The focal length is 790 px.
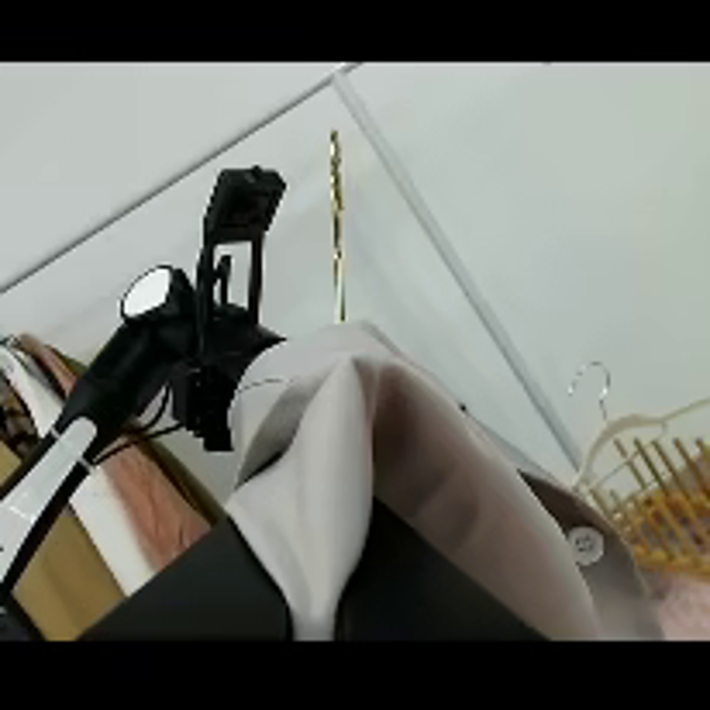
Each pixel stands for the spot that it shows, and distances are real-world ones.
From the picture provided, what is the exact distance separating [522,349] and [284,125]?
57.1 cm

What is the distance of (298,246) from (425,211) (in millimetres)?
232

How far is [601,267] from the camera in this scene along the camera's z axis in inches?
54.25

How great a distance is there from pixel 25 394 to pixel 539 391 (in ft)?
2.778

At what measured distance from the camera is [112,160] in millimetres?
1303

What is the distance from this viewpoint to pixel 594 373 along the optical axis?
1.391 meters

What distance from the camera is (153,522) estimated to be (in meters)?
1.133

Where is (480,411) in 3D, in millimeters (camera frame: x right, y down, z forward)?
(227, 103, 1442)

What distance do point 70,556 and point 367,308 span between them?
0.652 m

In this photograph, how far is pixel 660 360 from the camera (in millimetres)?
1366

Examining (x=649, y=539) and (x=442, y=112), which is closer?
(x=649, y=539)

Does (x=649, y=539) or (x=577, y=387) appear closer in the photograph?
(x=649, y=539)

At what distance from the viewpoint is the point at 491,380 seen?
1446mm

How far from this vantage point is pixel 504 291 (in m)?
1.427

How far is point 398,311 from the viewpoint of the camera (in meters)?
1.438

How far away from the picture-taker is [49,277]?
1.311m

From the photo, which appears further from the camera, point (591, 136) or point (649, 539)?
point (591, 136)

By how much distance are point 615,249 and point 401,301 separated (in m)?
0.367

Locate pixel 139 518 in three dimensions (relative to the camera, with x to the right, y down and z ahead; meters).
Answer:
(-0.313, 0.239, 1.127)

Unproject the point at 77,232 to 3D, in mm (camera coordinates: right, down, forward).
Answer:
(-461, -204, 1304)

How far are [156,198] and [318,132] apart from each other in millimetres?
304
